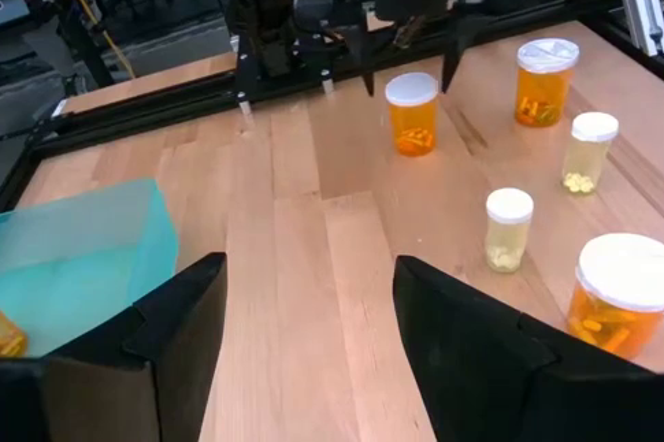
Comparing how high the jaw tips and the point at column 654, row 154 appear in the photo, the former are lower.
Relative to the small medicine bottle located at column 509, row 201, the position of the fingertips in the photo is lower.
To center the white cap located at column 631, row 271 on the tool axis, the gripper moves 17.2cm to the right and 5.5cm down.
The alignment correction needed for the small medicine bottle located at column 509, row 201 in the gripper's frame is 14.1cm to the right and 4.2cm down.
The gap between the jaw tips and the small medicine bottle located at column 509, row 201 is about 22.4cm.
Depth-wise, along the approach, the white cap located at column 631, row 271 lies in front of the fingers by 10.2cm.
